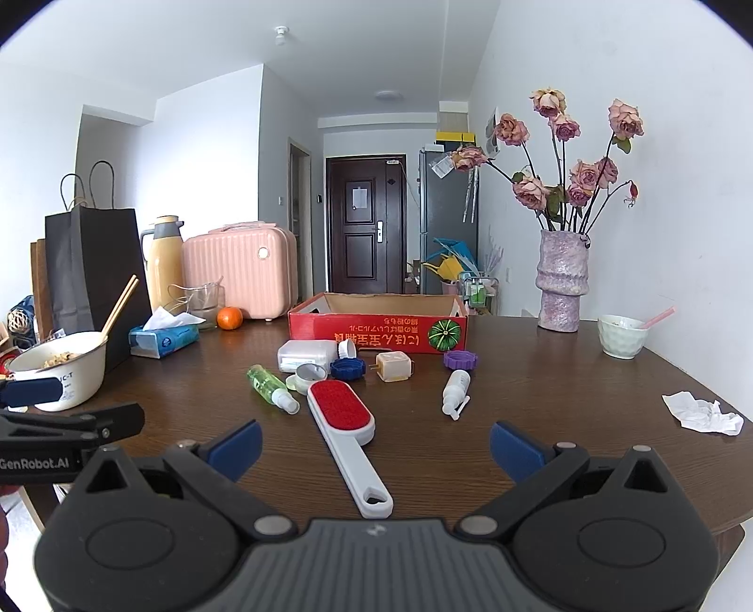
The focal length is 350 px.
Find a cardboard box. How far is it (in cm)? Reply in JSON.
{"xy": [388, 321], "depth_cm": 61.7}
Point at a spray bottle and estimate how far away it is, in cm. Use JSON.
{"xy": [268, 385], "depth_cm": 43.9}
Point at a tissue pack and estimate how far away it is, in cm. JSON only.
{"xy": [155, 342], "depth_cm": 59.1}
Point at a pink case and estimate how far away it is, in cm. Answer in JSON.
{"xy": [254, 258], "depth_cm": 81.4}
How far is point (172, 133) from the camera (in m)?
2.67
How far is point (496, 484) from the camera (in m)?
0.29
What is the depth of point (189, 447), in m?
0.09
